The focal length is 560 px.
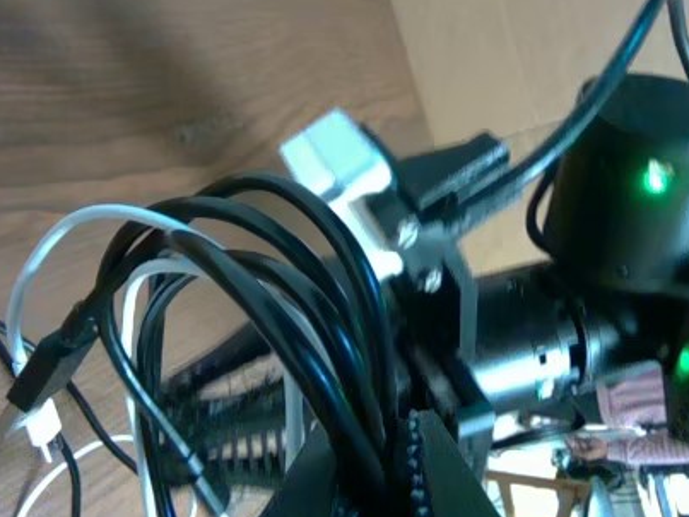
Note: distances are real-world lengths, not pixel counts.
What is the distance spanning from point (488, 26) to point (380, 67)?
0.186m

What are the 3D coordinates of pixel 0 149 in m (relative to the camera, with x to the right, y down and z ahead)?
(-0.205, -0.065, 0.344)

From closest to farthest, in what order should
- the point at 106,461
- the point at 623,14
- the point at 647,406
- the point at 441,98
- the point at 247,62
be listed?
1. the point at 647,406
2. the point at 106,461
3. the point at 247,62
4. the point at 623,14
5. the point at 441,98

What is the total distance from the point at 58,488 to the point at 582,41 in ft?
2.663

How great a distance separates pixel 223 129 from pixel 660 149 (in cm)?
41.0

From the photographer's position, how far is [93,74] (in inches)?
15.96

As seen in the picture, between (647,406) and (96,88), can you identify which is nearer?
(647,406)

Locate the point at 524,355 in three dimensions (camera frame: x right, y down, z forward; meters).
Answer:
(0.065, 0.035, 0.198)

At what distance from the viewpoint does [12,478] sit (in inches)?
12.59

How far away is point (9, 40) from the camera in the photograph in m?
0.360

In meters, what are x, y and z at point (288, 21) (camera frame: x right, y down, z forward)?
(-0.062, -0.267, 0.625)

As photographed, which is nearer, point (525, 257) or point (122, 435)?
point (122, 435)

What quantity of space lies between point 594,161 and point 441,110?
2.507ft

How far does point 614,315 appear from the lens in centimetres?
20.9

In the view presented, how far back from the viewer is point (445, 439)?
8.1cm

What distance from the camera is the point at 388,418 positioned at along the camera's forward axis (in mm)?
89

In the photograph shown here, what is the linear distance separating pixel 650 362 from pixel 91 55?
40.5 centimetres

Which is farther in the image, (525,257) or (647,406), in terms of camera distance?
(525,257)

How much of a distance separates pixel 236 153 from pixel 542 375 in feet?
1.261

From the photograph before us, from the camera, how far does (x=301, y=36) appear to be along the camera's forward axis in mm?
643

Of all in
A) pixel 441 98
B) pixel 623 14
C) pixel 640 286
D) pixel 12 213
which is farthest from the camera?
pixel 441 98

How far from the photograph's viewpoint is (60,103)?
38.1cm

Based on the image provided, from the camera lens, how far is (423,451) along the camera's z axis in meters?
0.078
